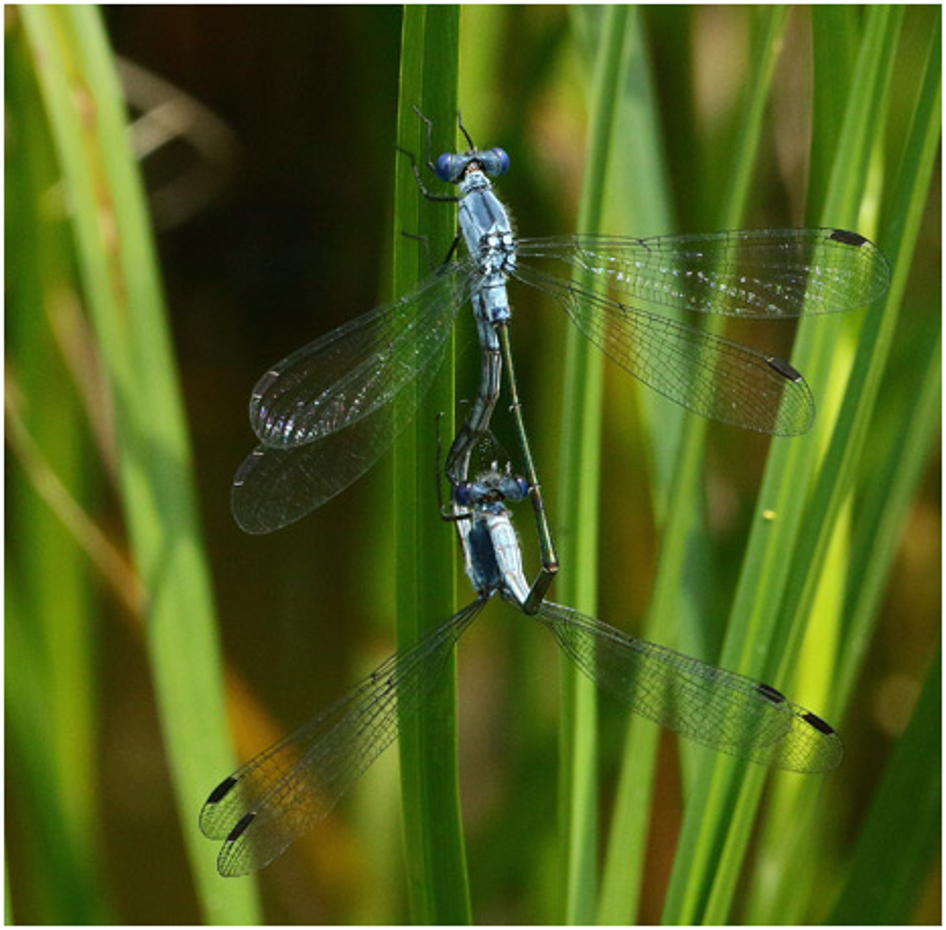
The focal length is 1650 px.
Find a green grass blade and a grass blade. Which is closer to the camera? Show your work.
Green grass blade: pixel (143, 413), depth ≈ 12.0 cm
Grass blade: pixel (417, 486), depth ≈ 9.8 cm
Comparison: 9.8 < 12.0
Answer: grass blade
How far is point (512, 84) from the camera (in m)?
0.142
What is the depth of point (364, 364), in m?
0.100
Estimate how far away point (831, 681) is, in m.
0.127
